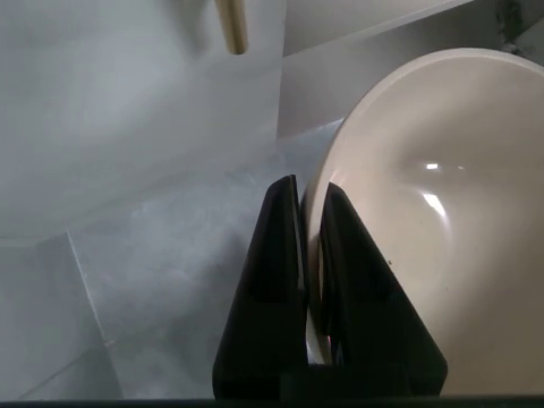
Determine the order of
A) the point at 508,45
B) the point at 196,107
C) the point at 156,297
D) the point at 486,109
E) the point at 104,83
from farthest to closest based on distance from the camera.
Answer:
the point at 156,297 > the point at 508,45 > the point at 196,107 > the point at 104,83 > the point at 486,109

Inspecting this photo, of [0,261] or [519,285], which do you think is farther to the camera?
[0,261]

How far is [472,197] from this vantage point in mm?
162

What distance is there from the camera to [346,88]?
2.050 feet

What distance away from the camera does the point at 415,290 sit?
0.161 metres

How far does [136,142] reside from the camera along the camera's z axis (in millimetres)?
333

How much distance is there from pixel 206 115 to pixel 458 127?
0.240m

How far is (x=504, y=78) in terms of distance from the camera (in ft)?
0.420

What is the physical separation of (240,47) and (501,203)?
0.144m

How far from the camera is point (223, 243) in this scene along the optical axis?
0.749 meters

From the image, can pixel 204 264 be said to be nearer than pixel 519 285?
No

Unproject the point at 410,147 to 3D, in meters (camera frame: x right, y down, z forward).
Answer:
(0.058, -0.024, 0.153)

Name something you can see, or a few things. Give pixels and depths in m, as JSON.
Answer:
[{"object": "brass handle", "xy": [231, 27], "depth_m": 0.172}]

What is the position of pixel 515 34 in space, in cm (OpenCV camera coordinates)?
(35.2, -24.5, 52.2)

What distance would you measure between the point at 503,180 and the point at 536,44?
1.572ft

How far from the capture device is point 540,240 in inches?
6.07

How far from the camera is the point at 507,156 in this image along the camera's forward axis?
152 mm

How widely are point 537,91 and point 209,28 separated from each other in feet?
0.543
